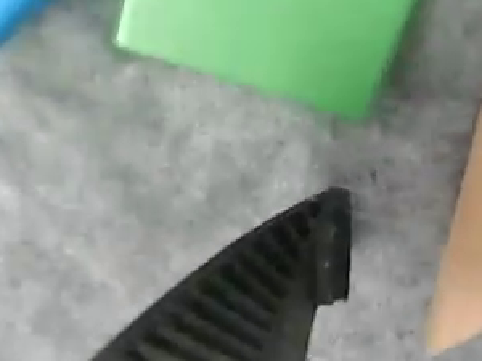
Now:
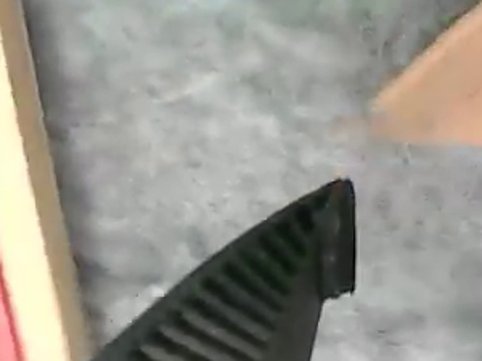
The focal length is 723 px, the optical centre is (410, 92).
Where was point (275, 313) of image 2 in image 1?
on the gripper
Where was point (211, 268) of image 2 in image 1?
on the gripper
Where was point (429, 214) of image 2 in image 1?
hidden
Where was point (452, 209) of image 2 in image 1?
hidden
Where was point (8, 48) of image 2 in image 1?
out of view
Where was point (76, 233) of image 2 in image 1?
out of view
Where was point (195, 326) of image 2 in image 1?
on the gripper
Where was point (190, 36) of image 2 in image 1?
out of view
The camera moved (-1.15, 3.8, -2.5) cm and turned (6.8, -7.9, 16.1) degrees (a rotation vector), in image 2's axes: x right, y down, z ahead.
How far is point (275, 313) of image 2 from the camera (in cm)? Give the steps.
Same point in image 1: it moves with the camera, so can't triangulate
Estimated depth ≈ 9.7 cm
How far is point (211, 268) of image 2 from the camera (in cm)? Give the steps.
Same point in image 1: it moves with the camera, so can't triangulate
Estimated depth ≈ 10.3 cm
